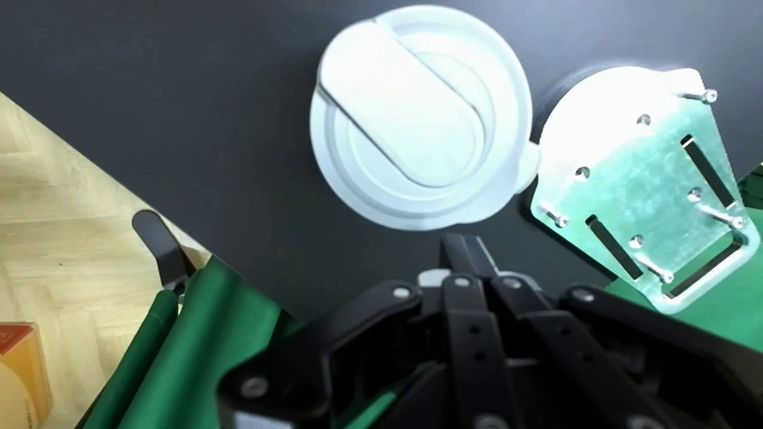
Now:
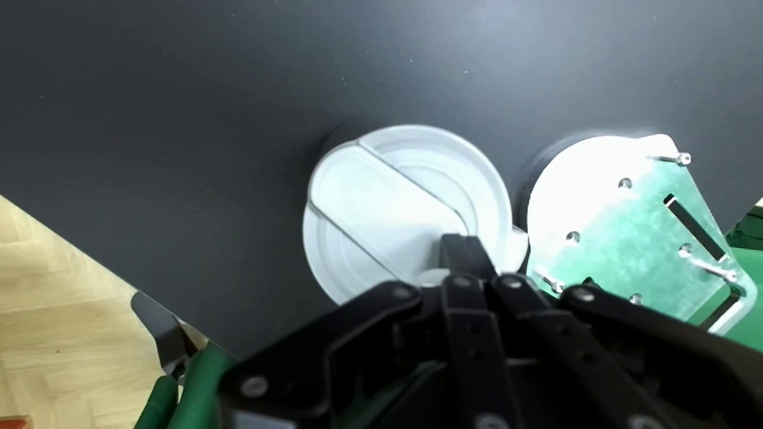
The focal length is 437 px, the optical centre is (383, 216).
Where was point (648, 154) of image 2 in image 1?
[672, 90]
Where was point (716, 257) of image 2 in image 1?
[725, 204]
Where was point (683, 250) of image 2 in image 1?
[692, 194]
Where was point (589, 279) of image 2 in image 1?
[593, 216]
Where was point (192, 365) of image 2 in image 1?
[191, 284]
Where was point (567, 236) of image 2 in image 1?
[577, 171]
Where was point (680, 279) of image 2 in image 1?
[685, 223]
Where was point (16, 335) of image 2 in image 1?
[19, 245]
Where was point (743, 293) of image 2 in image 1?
[745, 242]
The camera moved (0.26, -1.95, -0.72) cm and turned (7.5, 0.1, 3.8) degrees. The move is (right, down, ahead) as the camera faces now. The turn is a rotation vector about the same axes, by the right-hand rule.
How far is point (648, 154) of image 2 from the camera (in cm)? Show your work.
In image 1: (672, 90)
Lens distortion: small
Without the rotation = (672, 90) rotated by (-7.5, -0.1, -3.8) degrees = (655, 132)
Shift in y = 132 - 154 = -22 px
Pixels from centre = 132 - 216 = -84 px
Depth = (focal length · move down - pixels from centre · move ahead) / shift = (437 · (-1.95) - (-84) · (-0.72)) / (-22) = (-852.15 - 60.48) / (-22) = -912.63 / (-22) = 41.5 cm
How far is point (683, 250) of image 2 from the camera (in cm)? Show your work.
In image 1: (692, 194)
Lens distortion: small
Without the rotation = (692, 194) rotated by (-7.5, -0.1, -3.8) degrees = (690, 231)
Shift in y = 231 - 250 = -19 px
Pixels from centre = 231 - 216 = 15 px
Depth = (focal length · move down - pixels from centre · move ahead) / shift = (437 · (-1.95) - 15 · (-0.72)) / (-19) = (-852.15 - (-10.8)) / (-19) = -841.35 / (-19) = 44.3 cm
